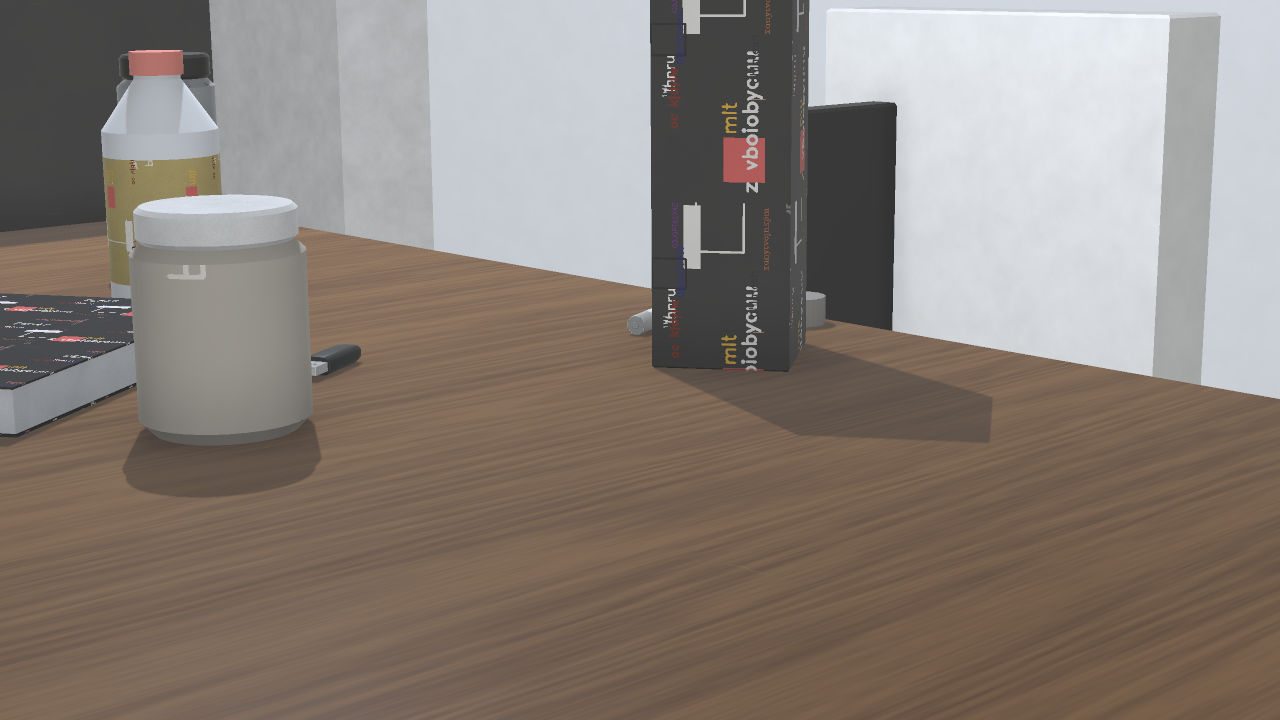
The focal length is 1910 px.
Input: camera to the USB stick at (334,358) distance pls
Answer in centimeters.
Output: I'd estimate 92.1 cm.
Input: The jar at (220,319) or the spot at (317,360): which one is nearer the camera?
Output: the jar at (220,319)
Input: Estimate the true distance between the USB stick at (334,358) and the jar at (220,319). Answer in centimeters.
Output: roughly 15.2 cm
Input: Estimate the distance that separates the spot at (502,237) and the spot at (163,417). Answer in centimeters.
Output: approx 396.9 cm
Input: Compute the depth of the spot at (1136,153) in camera coordinates. Answer in centimeters.
Output: Roughly 225.5 cm.
Input: What depth does the camera see the spot at (502,237) at (centimeters)?
Output: Roughly 473.8 cm from the viewpoint.
Input: The spot at (230,340) vs the spot at (115,163), which is nearer the lens?
Output: That would be the spot at (230,340).
Input: If I'm looking through this camera, how far away is the spot at (1103,191) (centimeters)?
Output: Its depth is about 229.6 cm.
